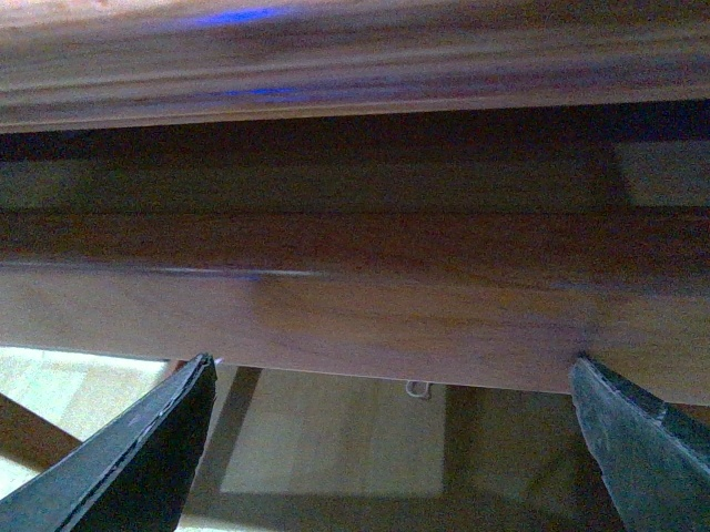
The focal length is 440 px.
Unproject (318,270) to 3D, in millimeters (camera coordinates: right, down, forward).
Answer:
(-8, 0, 99)

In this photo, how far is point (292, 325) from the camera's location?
0.379ft

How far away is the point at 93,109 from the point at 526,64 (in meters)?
0.077

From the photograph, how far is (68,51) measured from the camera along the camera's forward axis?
0.239ft

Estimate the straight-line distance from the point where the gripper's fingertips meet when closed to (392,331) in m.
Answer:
0.012

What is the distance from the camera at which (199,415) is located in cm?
9.0

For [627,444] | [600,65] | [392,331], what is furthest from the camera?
[392,331]

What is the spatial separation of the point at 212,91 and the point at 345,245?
0.142 ft

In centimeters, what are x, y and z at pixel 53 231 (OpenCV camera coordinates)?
(-8.7, -1.2, 12.6)

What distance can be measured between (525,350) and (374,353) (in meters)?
0.038

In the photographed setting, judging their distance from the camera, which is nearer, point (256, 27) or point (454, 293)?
point (256, 27)

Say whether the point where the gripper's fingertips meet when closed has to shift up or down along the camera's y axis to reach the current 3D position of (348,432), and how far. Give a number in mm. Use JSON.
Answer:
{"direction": "down", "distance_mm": 272}

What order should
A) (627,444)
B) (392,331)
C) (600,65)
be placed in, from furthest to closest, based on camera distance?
(392,331)
(627,444)
(600,65)

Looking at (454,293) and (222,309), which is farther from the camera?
(222,309)

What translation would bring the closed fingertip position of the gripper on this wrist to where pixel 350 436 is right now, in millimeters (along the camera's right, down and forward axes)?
(-18, 276, 697)

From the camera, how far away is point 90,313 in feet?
0.428

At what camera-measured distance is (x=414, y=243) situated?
0.100 m

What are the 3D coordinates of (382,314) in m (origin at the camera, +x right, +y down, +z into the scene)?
(0.006, 0.010, 0.105)

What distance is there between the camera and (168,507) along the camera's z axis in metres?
0.080

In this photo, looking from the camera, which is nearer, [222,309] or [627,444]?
[627,444]

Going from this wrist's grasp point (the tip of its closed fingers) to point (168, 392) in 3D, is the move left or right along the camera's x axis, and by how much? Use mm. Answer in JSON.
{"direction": "left", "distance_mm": 43}

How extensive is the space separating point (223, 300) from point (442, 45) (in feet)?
0.259

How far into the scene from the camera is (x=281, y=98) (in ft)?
0.247

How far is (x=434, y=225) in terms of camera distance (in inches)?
4.03

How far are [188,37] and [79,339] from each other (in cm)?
11.7

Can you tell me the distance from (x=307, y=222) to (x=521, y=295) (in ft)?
0.174

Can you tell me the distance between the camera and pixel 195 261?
108 mm
